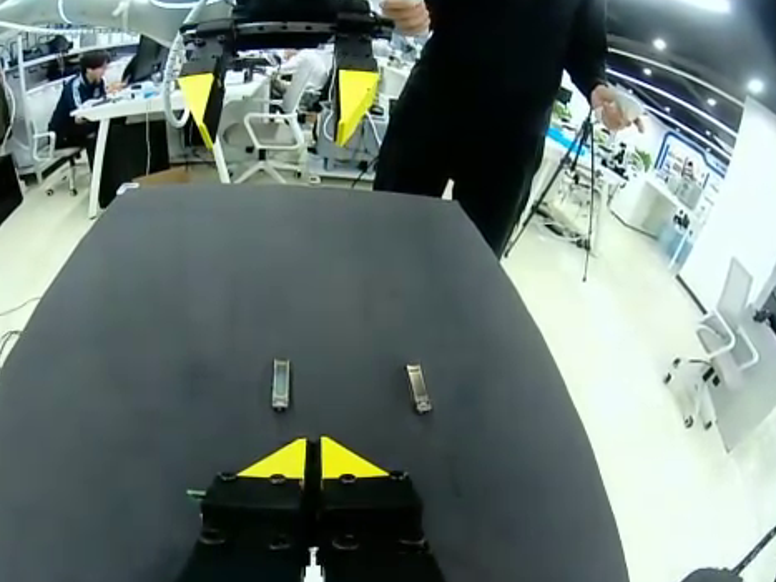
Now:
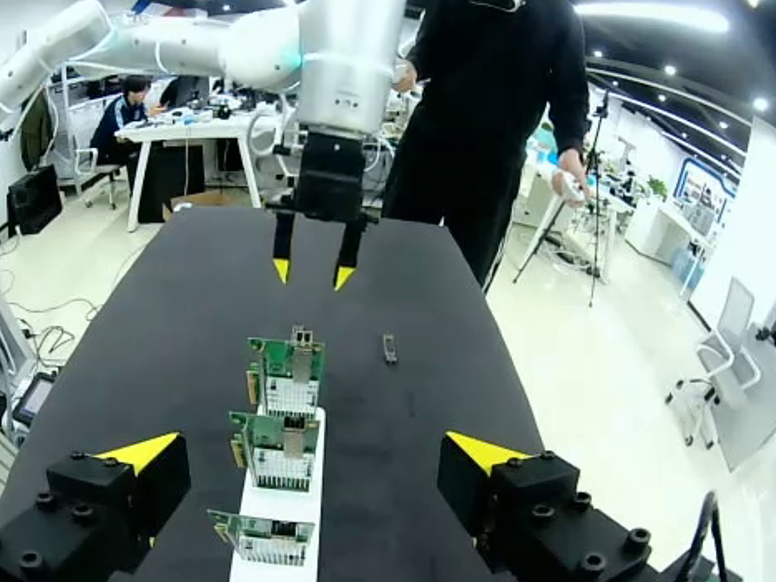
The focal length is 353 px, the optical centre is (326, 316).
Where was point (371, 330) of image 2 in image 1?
[383, 355]
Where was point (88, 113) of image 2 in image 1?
[46, 96]
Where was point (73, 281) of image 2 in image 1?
[33, 278]
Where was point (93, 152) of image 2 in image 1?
[51, 135]
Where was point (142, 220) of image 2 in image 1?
[103, 204]
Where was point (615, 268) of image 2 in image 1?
[605, 241]
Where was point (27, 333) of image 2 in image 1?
out of view
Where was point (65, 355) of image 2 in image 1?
hidden
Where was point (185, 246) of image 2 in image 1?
[124, 241]
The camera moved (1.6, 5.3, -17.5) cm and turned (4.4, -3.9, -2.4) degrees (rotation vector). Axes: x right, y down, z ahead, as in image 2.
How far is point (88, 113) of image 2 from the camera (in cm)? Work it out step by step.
In image 1: (46, 96)
Lens distortion: too large to triangulate
Depth by eye ≈ 245.5 cm
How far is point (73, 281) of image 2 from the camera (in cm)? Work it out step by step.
In image 1: (33, 278)
Lens distortion: too large to triangulate
Depth by eye ≈ 179.4 cm
